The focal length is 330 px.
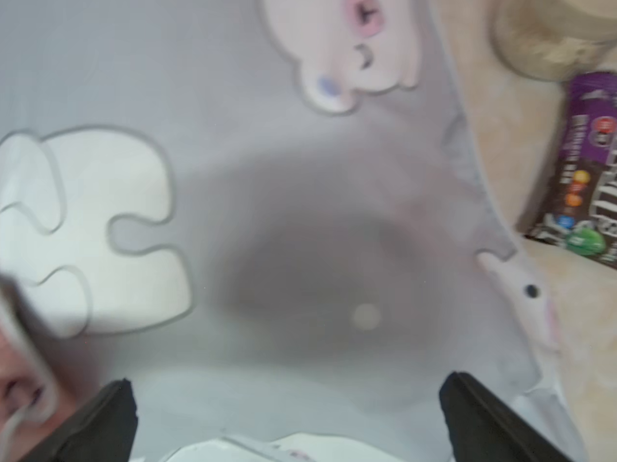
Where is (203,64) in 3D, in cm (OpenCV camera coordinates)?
(-3.9, -5.8, 11.7)

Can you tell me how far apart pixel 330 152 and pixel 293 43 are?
0.139 ft

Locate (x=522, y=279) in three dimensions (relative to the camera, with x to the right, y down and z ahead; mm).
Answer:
(117, 24, 188)

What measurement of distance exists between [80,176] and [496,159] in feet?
0.90

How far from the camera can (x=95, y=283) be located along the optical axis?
132 millimetres

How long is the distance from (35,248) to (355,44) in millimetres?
162

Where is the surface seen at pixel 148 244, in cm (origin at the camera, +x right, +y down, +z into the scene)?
(-6.4, 0.5, 12.8)

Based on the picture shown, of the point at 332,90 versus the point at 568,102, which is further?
the point at 568,102

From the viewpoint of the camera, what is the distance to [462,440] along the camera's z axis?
91 mm

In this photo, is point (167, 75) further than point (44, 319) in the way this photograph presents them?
No

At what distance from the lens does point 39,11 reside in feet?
0.39

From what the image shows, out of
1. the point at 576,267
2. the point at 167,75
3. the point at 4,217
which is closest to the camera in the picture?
the point at 167,75

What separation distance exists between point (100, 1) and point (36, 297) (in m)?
0.12

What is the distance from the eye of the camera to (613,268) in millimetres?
236

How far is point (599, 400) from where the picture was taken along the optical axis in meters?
0.24

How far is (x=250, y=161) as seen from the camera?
0.408 feet

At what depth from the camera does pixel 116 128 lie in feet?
0.39

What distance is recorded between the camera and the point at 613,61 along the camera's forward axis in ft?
0.84

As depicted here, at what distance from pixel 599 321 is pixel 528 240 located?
0.221 ft

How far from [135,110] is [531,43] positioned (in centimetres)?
26.9

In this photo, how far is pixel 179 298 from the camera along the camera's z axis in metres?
0.13

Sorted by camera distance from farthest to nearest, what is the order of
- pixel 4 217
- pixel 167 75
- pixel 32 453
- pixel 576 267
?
1. pixel 576 267
2. pixel 4 217
3. pixel 167 75
4. pixel 32 453

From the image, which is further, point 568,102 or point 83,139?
point 568,102
